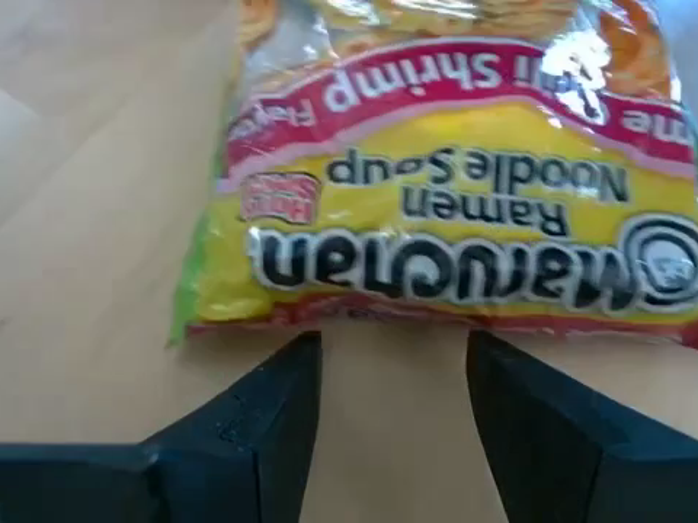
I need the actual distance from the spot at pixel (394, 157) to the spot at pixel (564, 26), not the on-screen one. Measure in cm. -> approximately 6.0 centimeters
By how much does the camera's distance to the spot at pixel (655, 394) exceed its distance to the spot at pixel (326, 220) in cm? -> approximately 2.2 centimeters
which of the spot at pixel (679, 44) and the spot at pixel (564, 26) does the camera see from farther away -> the spot at pixel (679, 44)
